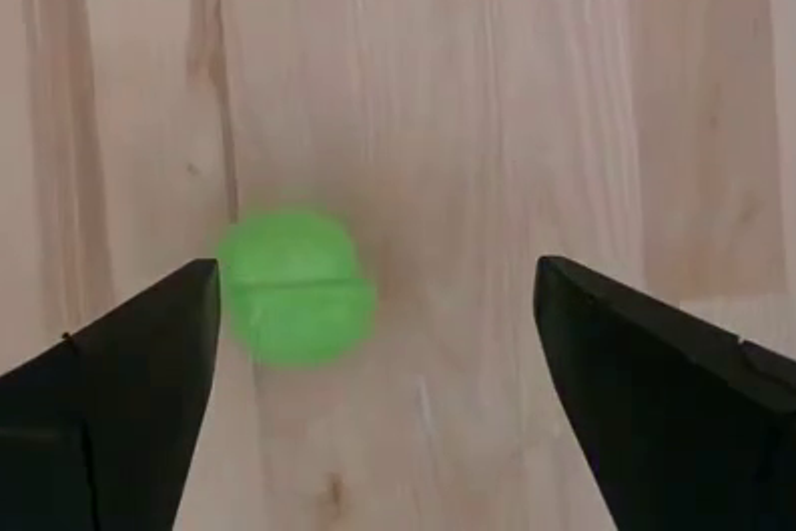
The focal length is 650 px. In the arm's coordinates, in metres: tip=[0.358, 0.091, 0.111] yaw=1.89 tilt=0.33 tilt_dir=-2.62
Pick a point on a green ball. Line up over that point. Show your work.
Green ball: at (293, 285)
Spot straight below the gripper: (365, 216)
Offset right in the image ≈ -0.021 m
Offset up in the image ≈ -0.017 m
Image right, in the arm's axes = (cos(yaw), sin(yaw)) = (cos(1.89), sin(1.89)) = (-0.314, 0.949)
Image up, in the arm's axes = (-sin(yaw), cos(yaw)) = (-0.949, -0.314)
Move = offset right * image right + offset up * image up = -0.021 * (-0.314, 0.949) + (-0.017) * (-0.949, -0.314) = (0.023, -0.015) m
Goal = tip + move = (0.358, 0.091) + (0.023, -0.015) = (0.381, 0.076) m
Length of the move = sqrt(0.023^2 + (-0.015)^2) = 0.027 m
Lined up to begin with (within 0.02 m)? 0.027 >= 0.02, so no
